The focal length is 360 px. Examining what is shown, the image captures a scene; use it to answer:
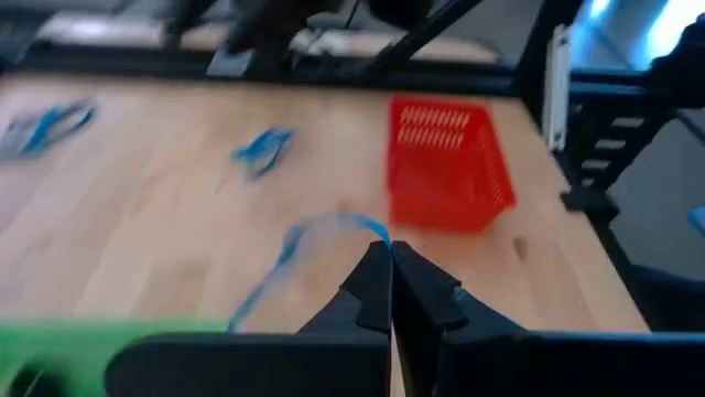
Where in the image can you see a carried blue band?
(291, 245)

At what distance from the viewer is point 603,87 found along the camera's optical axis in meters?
0.519

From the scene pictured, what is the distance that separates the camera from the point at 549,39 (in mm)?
446

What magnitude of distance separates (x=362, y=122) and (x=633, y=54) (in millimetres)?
2753

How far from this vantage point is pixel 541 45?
456 millimetres

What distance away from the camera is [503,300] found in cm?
30.1

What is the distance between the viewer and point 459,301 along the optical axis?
2.69 inches

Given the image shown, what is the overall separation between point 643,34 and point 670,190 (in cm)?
170.8

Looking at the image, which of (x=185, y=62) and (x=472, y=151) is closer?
(x=472, y=151)

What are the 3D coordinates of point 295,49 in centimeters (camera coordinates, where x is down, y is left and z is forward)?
(-22.1, 8.6, 51.4)

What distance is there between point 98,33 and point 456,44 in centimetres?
57.3

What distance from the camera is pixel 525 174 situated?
408 millimetres

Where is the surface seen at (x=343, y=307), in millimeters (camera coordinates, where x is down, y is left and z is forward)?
(19, 2, 66)

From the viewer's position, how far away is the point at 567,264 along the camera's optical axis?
0.330 m

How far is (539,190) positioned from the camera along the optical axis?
393 mm

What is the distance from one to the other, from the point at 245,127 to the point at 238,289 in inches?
8.56

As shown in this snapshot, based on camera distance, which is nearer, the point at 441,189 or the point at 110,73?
the point at 441,189

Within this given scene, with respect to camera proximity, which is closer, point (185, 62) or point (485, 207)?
point (485, 207)
